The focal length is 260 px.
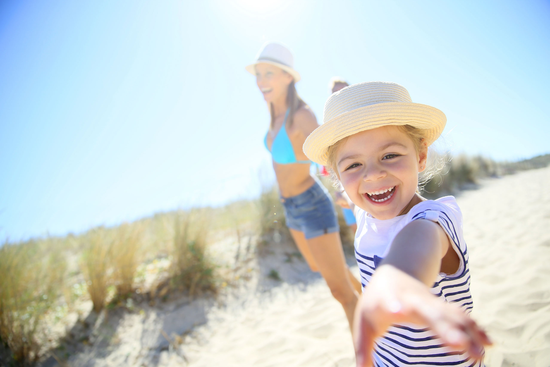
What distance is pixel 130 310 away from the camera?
12.0 feet

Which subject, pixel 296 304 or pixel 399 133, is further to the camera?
pixel 296 304

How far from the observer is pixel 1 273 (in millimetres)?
3033

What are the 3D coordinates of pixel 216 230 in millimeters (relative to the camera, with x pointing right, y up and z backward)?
(-1213, -959, -5406)

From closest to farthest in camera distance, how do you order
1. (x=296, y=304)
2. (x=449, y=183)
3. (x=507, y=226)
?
(x=296, y=304) → (x=507, y=226) → (x=449, y=183)

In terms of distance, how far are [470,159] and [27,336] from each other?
1529 cm

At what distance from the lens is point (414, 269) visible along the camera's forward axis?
63 centimetres

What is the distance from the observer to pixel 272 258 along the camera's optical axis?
509cm

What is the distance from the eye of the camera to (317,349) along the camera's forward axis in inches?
95.5

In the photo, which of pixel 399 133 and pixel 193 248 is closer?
pixel 399 133

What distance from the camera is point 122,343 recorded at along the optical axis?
3.19 m

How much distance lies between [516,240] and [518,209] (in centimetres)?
196

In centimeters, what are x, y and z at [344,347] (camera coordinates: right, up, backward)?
(62, -146, -234)

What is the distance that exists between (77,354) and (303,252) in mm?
2947

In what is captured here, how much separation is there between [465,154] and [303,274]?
11.1 metres

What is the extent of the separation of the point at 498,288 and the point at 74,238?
7.37 m

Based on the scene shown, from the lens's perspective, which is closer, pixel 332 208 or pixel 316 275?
pixel 332 208

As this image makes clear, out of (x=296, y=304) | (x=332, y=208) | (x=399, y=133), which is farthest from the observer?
(x=296, y=304)

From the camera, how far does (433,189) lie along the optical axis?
900cm

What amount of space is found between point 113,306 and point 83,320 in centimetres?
35

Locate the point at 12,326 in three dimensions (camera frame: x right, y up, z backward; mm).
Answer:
(-2888, -1577, -2896)

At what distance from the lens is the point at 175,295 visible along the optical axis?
3.93 metres

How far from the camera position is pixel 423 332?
3.54 feet
